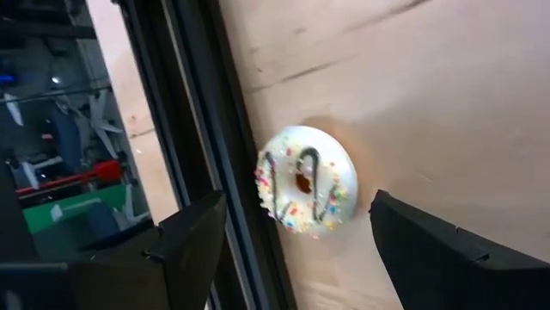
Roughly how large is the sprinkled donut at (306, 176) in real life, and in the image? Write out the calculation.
Real size ≈ 4.8 cm
Opposite edges: (275, 136), (334, 226)
Size in the image = √((334 - 275)² + (226 - 136)²) = 108 px
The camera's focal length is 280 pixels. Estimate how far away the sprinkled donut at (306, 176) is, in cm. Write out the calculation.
Distance from the camera = focal length × real size / size in the image = 280 × 4.8 / 108 = 12.4 cm
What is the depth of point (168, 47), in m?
0.18
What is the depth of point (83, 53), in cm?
231.7
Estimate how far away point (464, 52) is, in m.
0.09
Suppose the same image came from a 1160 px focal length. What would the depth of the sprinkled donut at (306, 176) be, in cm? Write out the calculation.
Distance from the camera = focal length × real size / size in the image = 1160 × 4.8 / 108 = 51.6 cm
